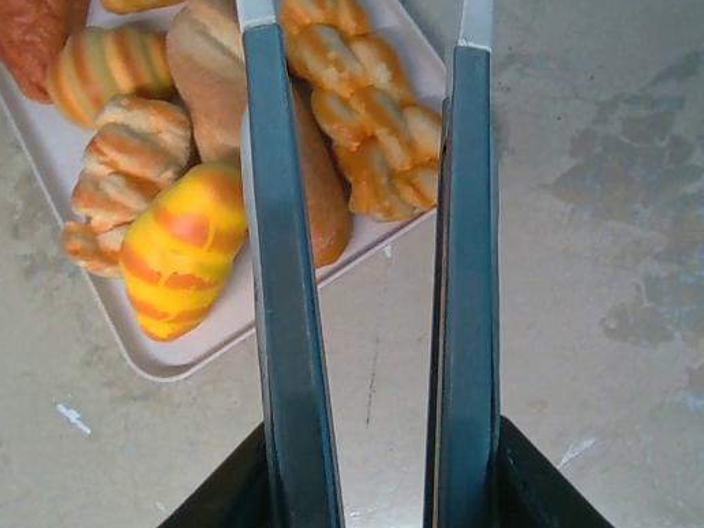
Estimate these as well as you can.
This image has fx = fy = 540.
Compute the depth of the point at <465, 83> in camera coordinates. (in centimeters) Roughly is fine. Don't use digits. nine centimetres
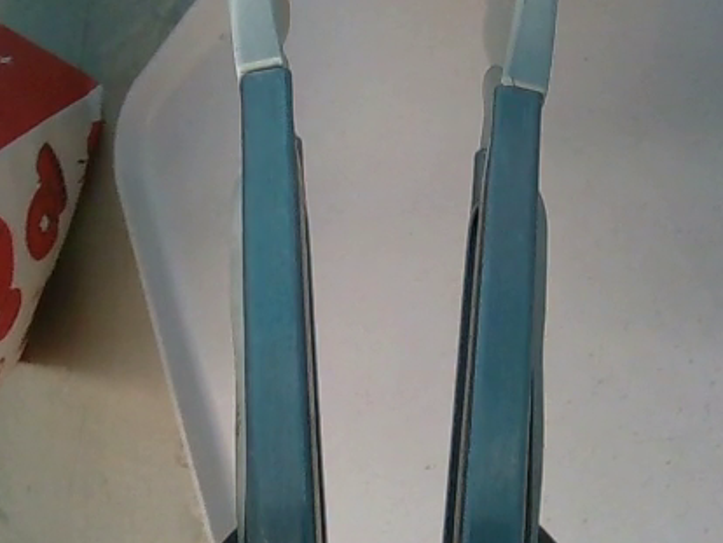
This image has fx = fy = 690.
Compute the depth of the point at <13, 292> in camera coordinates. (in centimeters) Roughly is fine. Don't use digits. thirty centimetres
